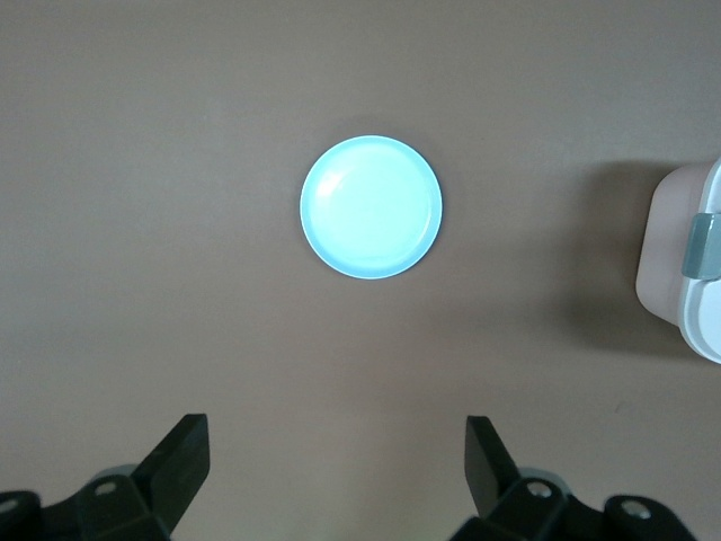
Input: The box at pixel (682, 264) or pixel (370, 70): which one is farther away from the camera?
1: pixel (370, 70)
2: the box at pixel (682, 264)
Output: 1: pixel (370, 70)
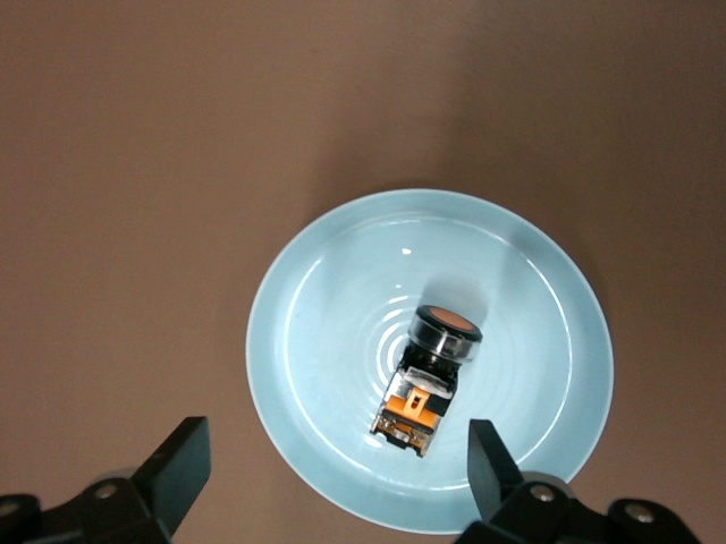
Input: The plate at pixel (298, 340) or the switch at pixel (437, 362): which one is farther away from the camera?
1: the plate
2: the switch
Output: 1: the plate
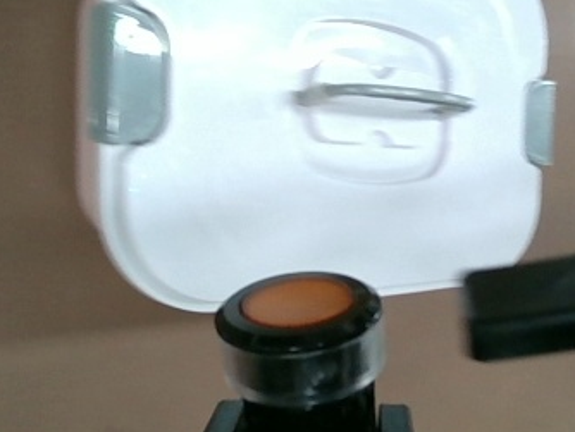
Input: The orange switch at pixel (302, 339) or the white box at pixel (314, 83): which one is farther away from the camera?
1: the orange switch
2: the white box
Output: 2: the white box
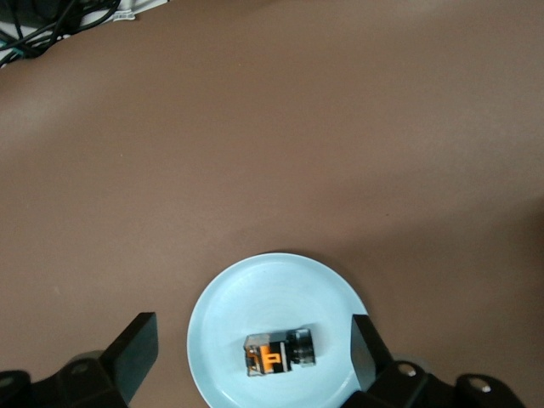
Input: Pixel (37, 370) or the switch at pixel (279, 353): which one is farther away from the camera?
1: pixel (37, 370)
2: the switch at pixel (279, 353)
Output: 1: pixel (37, 370)
